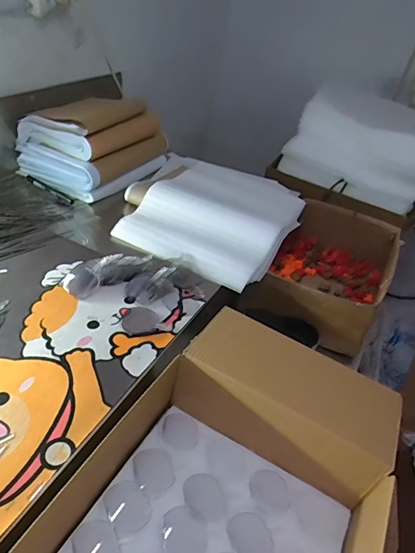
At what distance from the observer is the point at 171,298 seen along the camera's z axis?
732 millimetres

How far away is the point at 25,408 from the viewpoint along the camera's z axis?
1.624 ft

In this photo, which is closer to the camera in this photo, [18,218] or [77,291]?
[77,291]

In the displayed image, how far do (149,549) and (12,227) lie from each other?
2.083 ft

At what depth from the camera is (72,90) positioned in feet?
3.532

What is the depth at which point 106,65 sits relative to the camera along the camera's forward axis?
1.118 m

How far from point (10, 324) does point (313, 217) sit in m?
0.897

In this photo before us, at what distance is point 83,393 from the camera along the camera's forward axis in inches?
20.86

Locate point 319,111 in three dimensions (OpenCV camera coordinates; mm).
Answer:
(323, -474, 1277)

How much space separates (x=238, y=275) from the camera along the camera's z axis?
80.7 centimetres

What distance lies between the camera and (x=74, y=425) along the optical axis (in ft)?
1.608

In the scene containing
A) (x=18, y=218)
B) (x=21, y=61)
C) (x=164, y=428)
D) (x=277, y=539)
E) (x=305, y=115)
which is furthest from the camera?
(x=305, y=115)

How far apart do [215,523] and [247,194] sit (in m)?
0.750

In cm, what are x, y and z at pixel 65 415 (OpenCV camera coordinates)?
(-18.3, 17.9, 49.8)

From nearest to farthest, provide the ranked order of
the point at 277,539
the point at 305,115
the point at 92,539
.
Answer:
the point at 92,539 → the point at 277,539 → the point at 305,115

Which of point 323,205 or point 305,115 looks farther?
point 305,115

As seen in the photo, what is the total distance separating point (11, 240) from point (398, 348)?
5.092 feet

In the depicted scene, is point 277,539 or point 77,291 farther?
point 77,291

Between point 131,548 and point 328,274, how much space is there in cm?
84.0

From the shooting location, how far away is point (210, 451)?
59.9cm

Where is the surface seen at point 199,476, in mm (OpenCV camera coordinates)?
(-12, 291, 567)

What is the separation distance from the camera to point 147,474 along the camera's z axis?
551 mm

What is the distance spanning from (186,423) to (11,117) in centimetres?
82.7
